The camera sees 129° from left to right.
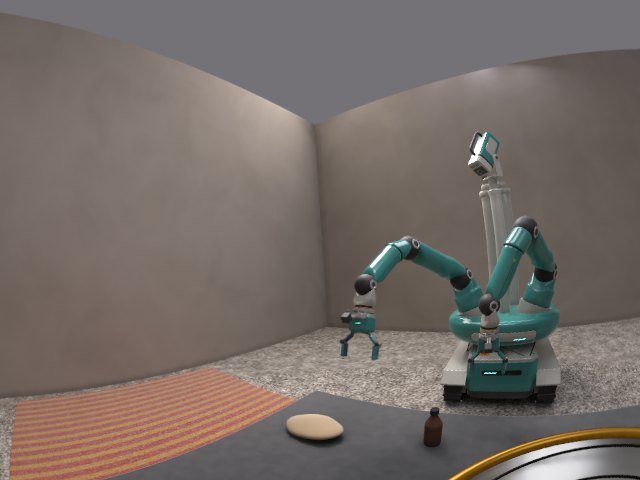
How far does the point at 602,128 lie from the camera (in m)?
1.292

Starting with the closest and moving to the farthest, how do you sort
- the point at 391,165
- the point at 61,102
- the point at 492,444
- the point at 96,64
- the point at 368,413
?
the point at 492,444 < the point at 368,413 < the point at 61,102 < the point at 96,64 < the point at 391,165

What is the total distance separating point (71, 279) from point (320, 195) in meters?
2.359

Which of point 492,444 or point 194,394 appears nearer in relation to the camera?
point 492,444

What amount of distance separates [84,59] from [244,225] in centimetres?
171.3

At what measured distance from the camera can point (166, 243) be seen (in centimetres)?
158.5

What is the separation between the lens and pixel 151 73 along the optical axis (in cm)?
149.6

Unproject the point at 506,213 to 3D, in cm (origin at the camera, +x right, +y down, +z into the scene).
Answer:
(91.2, -13.0, 117.8)

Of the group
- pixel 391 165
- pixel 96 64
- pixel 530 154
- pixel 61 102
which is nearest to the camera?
pixel 61 102

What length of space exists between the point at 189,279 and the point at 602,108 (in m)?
3.376

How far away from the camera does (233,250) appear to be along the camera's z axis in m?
2.005

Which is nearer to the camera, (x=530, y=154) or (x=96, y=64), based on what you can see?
(x=96, y=64)

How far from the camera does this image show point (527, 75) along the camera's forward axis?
1.652m

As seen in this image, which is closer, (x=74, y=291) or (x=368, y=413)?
(x=368, y=413)

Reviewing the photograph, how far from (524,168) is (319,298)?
2190 mm

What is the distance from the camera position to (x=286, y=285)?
2.410m

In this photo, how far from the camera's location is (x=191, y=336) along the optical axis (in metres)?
1.638

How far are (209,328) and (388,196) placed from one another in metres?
1.822

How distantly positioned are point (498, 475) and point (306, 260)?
2377 mm

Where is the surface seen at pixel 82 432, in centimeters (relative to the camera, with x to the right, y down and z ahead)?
(-92.1, 74.6, 63.7)

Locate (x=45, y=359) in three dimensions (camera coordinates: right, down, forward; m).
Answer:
(-1.407, 0.613, 0.870)

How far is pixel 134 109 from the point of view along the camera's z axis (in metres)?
1.417

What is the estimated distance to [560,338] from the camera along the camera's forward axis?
1.324 meters
